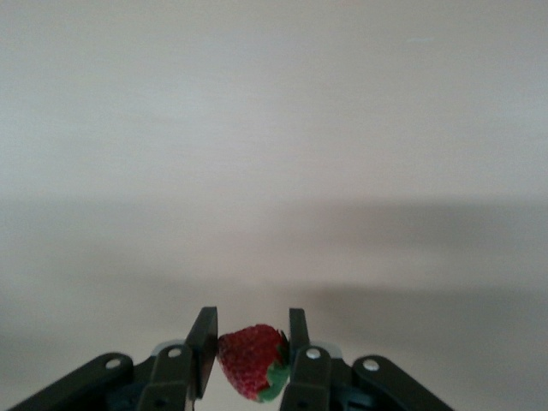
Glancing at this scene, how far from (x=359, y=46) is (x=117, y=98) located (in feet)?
0.57

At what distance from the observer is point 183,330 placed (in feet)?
0.85

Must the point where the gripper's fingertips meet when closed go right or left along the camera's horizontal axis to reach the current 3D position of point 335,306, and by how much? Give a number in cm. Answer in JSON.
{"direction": "right", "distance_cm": 5.3}

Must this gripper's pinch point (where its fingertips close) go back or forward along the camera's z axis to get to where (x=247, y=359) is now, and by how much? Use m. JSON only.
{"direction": "back", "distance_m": 0.024}

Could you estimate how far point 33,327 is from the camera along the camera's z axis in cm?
28.3

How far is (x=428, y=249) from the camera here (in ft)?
0.73

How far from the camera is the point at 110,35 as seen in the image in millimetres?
238

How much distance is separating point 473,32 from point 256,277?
8.39 inches

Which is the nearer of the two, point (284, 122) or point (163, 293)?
point (284, 122)

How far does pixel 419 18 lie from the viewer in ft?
0.67

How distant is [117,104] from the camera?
0.24m

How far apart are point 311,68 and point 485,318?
20.5cm

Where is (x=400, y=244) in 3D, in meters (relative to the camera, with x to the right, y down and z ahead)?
(0.084, 0.026, 0.225)

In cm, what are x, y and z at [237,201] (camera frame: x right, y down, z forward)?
(-2.8, -0.4, 23.9)

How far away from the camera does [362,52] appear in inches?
8.36

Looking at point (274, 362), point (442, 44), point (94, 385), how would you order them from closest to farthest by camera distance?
1. point (94, 385)
2. point (274, 362)
3. point (442, 44)

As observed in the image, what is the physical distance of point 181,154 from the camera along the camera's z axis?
9.51 inches

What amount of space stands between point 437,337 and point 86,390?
0.22 m

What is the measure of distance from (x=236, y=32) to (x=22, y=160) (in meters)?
0.20

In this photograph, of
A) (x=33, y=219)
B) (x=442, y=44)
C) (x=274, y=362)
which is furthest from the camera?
(x=33, y=219)

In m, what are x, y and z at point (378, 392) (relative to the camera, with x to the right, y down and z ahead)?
(0.030, 0.055, 0.097)

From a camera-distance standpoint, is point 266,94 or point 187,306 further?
point 187,306

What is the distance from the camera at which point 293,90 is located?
0.22 meters

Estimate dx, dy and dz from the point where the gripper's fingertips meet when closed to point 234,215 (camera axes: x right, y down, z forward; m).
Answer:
(-0.020, -0.054, 0.077)

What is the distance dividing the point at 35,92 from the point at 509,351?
1.287 feet

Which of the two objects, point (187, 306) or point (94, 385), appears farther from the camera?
point (187, 306)

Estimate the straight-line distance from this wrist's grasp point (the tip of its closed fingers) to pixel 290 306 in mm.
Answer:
83
